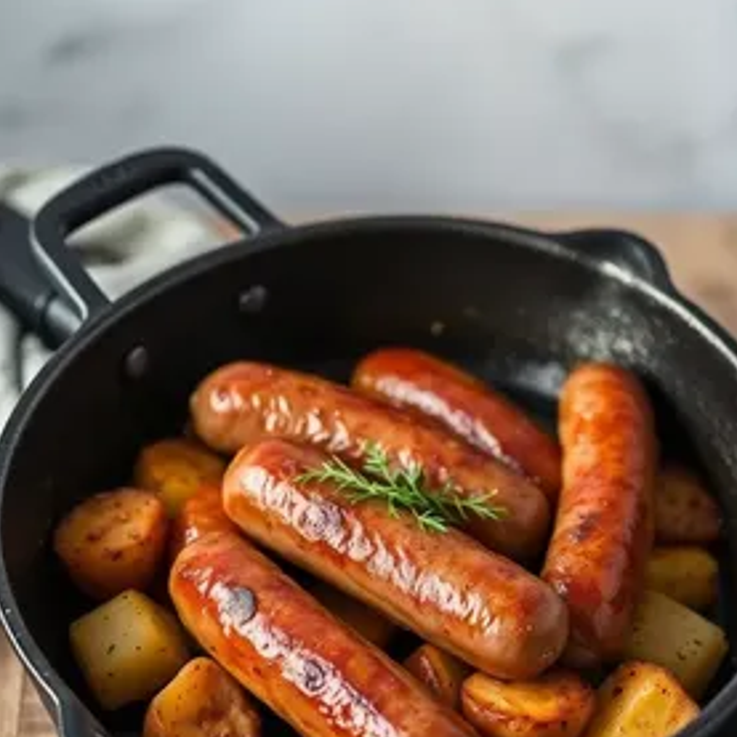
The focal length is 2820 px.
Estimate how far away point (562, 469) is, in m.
0.917
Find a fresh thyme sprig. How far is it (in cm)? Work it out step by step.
Location: (403, 490)
Edge pixels: (304, 472), (501, 517)
Apparent span = √((501 - 304)² + (517 - 472)²) = 202 px
Real span ≈ 6.3 cm
Depth = focal length × real span / apparent span = 2820 × 6.3 / 202 = 88.0 cm
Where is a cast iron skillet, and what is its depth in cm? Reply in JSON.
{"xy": [325, 333], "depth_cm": 99.7}
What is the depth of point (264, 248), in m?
0.957
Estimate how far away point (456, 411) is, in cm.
92.9
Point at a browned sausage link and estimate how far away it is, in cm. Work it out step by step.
Location: (357, 432)
Edge pixels: (203, 381), (549, 514)
Apparent span = √((549 - 203)² + (514 - 381)²) = 371 px
Real span ≈ 11.9 cm
Depth = focal length × real span / apparent span = 2820 × 11.9 / 371 = 90.5 cm
